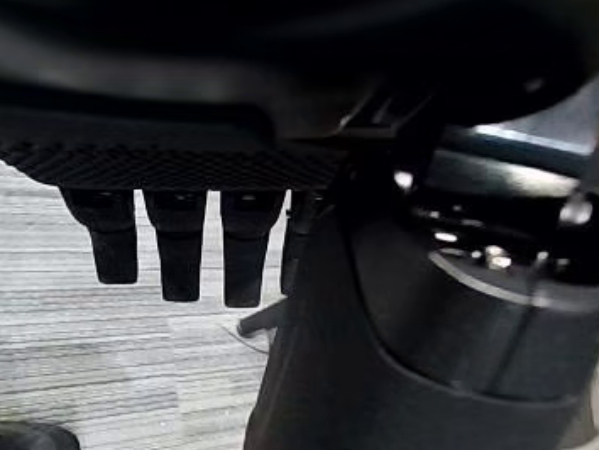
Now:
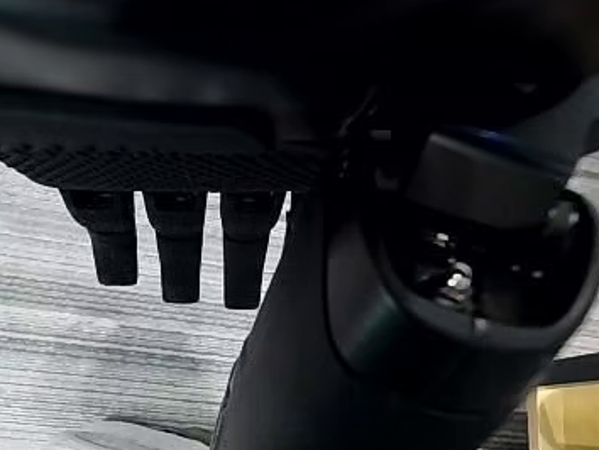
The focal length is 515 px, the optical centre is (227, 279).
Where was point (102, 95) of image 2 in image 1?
on the gripper
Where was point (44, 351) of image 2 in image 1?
out of view
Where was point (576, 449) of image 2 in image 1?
hidden
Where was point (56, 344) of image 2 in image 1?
out of view
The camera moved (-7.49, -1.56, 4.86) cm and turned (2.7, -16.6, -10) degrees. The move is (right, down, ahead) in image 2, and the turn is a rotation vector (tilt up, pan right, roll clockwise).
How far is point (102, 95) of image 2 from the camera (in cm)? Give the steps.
Match in image 1: it moves with the camera, so can't triangulate
Depth by eye ≈ 5.5 cm
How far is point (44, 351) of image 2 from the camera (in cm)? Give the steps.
Match in image 1: out of view, so can't triangulate
Depth by eye ≈ 49.6 cm
